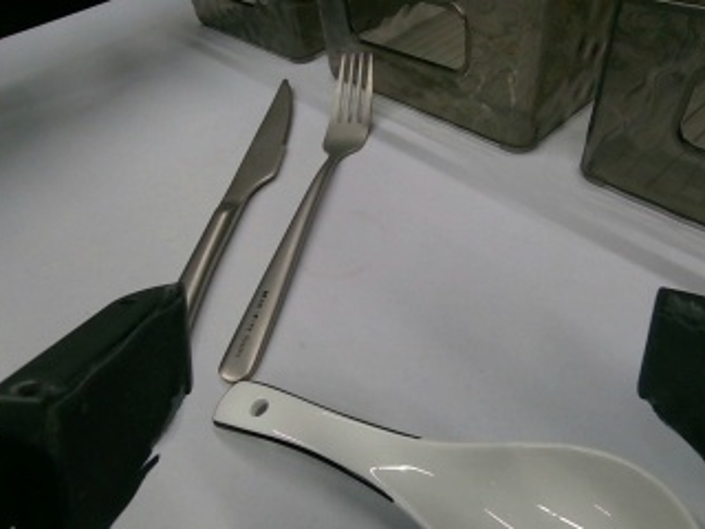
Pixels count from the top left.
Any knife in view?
yes
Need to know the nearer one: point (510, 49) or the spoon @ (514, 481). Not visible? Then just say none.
Pretty sure it's the spoon @ (514, 481).
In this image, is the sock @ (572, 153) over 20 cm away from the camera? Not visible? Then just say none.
none
